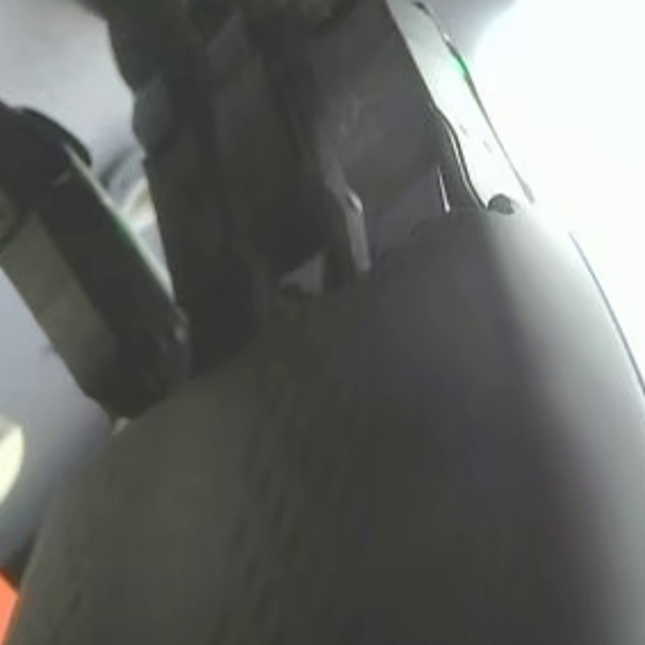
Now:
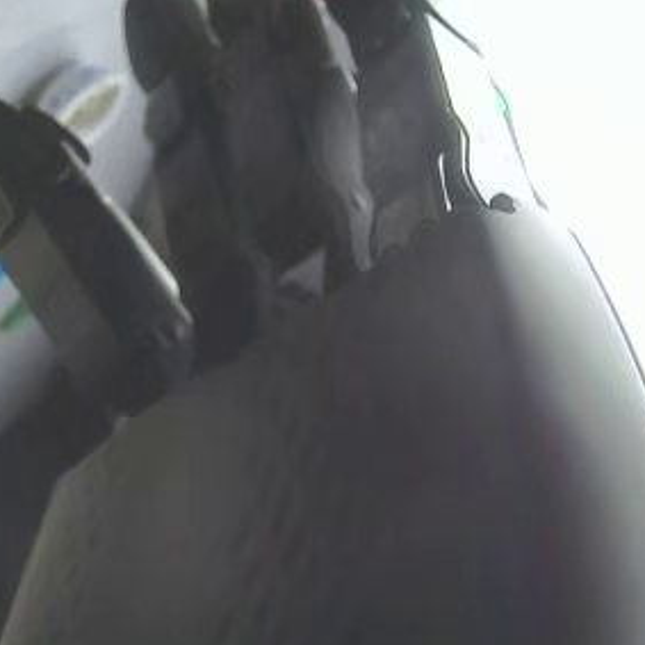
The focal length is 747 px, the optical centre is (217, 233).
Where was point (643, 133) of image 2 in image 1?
out of view
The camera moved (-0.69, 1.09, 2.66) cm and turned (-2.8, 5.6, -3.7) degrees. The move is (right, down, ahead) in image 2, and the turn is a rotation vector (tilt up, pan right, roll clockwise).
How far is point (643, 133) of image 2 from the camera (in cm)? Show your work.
In image 1: out of view, so can't triangulate
Estimated depth: about 37.8 cm
